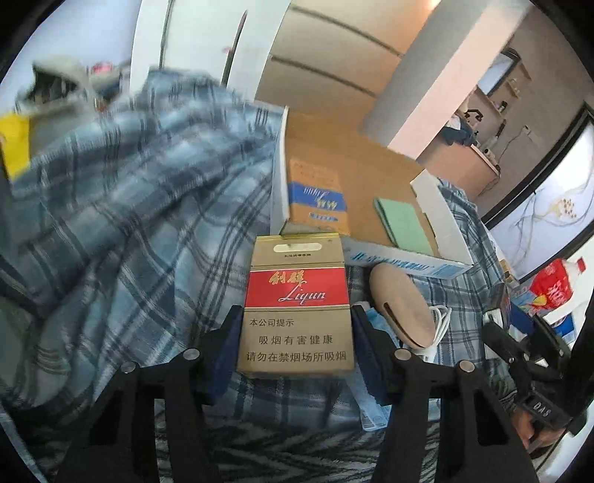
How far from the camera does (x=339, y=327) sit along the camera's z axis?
104 millimetres

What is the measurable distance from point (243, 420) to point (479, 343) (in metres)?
0.30

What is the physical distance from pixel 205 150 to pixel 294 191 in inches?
3.60

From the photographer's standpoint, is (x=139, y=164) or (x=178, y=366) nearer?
(x=178, y=366)

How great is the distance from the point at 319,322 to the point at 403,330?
0.07 meters

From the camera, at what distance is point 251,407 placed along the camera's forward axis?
11.0 centimetres

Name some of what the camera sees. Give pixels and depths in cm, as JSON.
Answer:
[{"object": "gold-and-red cigarette pack", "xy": [294, 300], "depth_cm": 11.6}, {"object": "plaid shirt", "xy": [130, 222], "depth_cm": 12.4}, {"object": "cardboard tray", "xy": [408, 256], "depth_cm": 18.3}]

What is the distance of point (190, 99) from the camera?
0.22 m

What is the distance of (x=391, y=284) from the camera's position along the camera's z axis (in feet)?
0.52

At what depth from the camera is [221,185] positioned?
0.19 meters

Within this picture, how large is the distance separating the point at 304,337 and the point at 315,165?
172mm

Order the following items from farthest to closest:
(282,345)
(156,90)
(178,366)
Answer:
(156,90)
(282,345)
(178,366)

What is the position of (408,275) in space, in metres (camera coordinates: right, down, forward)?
(0.120, 0.026, 0.223)

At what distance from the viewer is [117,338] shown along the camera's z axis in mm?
95

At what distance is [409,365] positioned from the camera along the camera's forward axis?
2.65 inches

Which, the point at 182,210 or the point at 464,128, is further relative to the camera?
the point at 464,128

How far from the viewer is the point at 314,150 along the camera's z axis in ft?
0.90

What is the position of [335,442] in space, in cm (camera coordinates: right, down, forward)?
(2.3, 11.3, 9.8)
